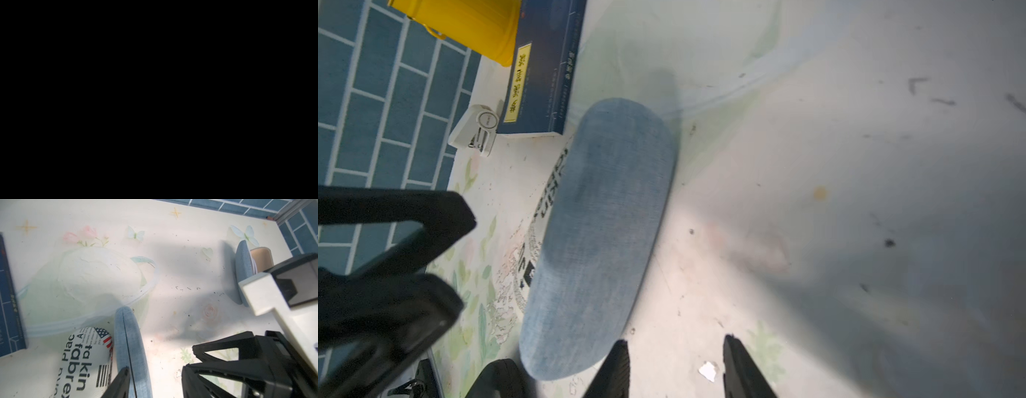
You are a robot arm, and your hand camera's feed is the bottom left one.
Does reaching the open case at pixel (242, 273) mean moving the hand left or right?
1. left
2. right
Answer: 2
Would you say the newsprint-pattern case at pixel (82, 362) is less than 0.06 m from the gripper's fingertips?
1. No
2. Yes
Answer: 1
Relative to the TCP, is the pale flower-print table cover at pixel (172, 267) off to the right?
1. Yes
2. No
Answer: 1
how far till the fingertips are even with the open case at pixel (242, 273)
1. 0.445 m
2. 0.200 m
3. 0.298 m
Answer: 2
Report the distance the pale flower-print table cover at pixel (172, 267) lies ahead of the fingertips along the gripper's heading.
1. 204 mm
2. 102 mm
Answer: 1
